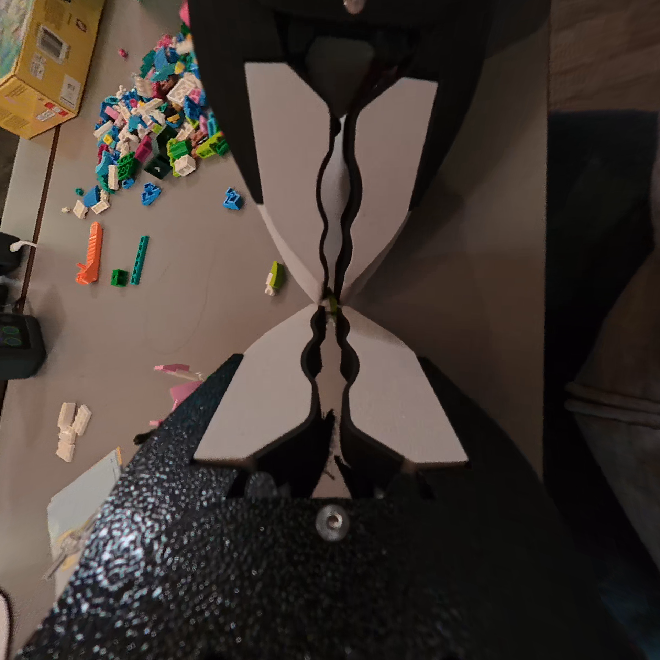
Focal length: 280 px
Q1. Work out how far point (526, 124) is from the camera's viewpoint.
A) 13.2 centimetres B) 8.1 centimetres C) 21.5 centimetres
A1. A)

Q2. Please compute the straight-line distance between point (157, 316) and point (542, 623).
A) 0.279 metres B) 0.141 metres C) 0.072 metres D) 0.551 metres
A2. A)

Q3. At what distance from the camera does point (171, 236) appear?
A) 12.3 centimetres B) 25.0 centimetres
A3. B)

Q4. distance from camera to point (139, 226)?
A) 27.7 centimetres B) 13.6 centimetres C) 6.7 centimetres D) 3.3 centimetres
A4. A)

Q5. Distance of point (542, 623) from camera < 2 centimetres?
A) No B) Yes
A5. A)

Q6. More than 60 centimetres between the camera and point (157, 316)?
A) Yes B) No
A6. B)

